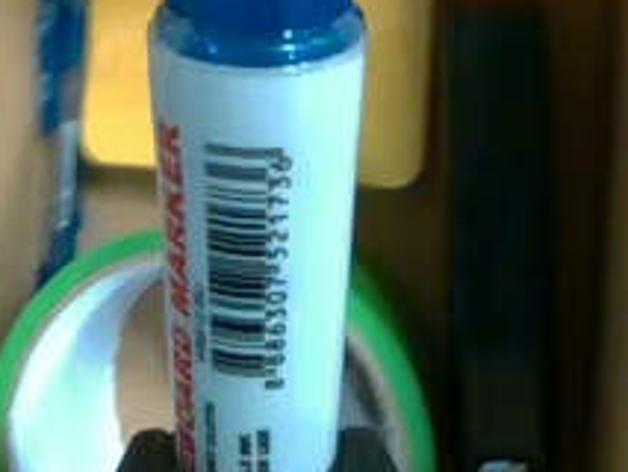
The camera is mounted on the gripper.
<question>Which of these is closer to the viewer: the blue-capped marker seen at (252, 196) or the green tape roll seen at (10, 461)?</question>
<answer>the blue-capped marker</answer>
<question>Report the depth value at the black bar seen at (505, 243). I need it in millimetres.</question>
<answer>185 mm</answer>
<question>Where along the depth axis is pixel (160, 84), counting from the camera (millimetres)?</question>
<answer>66 mm</answer>
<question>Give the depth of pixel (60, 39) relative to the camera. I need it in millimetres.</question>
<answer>222 mm</answer>
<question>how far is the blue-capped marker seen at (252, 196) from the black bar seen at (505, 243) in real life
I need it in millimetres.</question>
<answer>126 mm</answer>
